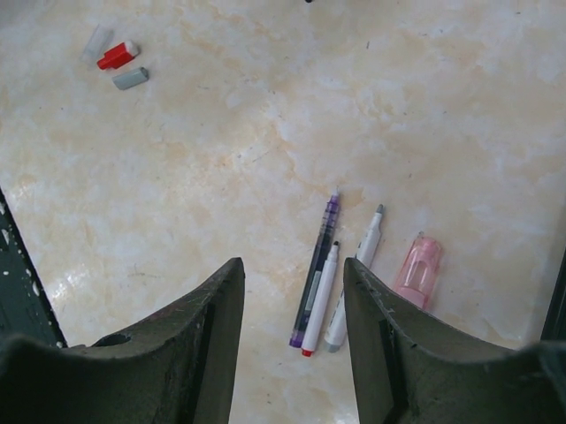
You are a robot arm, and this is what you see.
**Along the viewing direction, how far away is point (x=129, y=159)?
A) 152 centimetres B) 36 centimetres C) 74 centimetres**
B

**Along the viewing direction, how far away is point (x=419, y=125)?
A) 49 centimetres B) 16 centimetres C) 28 centimetres**
C

**Along the viewing direction, how far away is point (x=99, y=256)?
A) 294 centimetres B) 35 centimetres C) 71 centimetres D) 145 centimetres**
B

**Along the viewing direction, how far away is point (x=217, y=111)?
A) 18 centimetres B) 34 centimetres**
B

